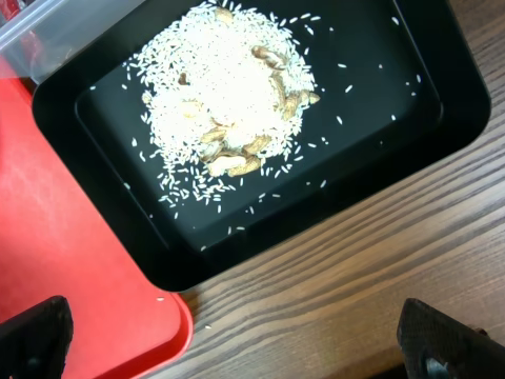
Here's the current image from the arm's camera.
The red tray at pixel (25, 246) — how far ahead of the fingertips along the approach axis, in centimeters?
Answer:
roughly 19.5cm
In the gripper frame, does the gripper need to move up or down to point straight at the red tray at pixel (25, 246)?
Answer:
down
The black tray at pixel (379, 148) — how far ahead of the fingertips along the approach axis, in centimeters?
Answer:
roughly 18.1cm
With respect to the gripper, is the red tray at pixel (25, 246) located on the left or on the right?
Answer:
left
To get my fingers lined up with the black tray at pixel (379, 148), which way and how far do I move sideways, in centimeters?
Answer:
11.1cm to the right
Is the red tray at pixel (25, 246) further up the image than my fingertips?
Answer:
yes
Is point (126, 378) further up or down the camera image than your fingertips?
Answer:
down
